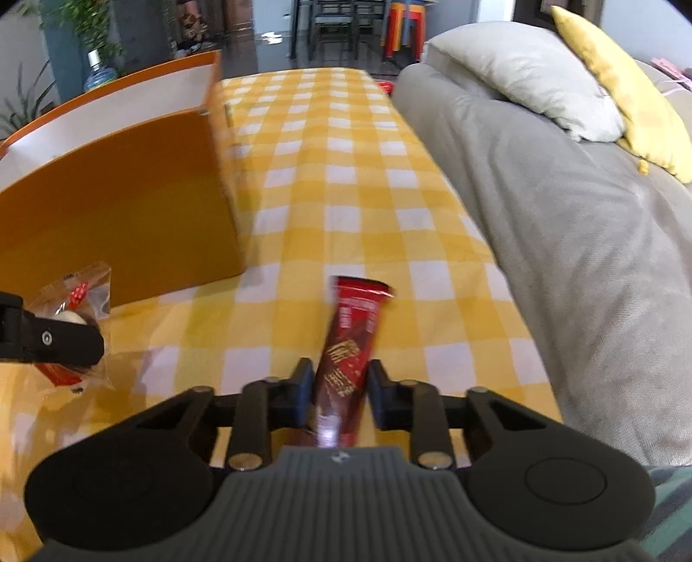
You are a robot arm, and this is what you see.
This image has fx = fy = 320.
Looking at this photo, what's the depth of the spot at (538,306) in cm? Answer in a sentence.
Looking through the camera, the spot at (538,306) is about 34.4 cm away.

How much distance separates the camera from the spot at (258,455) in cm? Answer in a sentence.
Measured from the camera, the spot at (258,455) is 5.9 cm away.

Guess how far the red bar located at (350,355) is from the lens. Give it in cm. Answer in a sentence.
Seen from the camera, the red bar located at (350,355) lies at a depth of 14.0 cm.

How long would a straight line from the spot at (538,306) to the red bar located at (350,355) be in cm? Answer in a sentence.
Going straight from the spot at (538,306) to the red bar located at (350,355) covers 31.1 cm.

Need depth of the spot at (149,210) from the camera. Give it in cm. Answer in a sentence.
Seen from the camera, the spot at (149,210) lies at a depth of 14.8 cm.

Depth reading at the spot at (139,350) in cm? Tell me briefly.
The spot at (139,350) sits 17.0 cm from the camera.

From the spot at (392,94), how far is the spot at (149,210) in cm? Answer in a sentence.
The segment joining the spot at (392,94) and the spot at (149,210) has a length of 86.2 cm.

